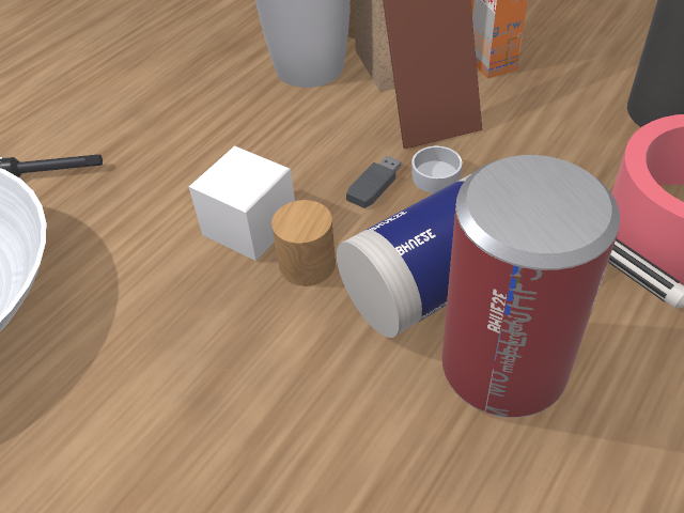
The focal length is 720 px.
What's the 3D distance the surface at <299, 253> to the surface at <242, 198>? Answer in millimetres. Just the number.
48
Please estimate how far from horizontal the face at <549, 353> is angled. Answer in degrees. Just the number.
90
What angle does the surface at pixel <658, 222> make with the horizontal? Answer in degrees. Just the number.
90
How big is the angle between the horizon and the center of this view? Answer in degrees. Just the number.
48
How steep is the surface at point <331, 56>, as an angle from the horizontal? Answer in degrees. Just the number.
81
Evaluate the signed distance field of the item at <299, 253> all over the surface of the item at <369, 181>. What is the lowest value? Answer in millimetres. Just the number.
41
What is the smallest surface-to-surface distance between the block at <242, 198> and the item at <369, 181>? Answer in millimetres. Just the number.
35
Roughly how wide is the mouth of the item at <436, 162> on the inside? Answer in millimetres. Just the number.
30
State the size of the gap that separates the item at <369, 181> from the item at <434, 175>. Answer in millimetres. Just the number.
9
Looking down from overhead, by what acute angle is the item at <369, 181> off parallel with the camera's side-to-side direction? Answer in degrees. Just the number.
55
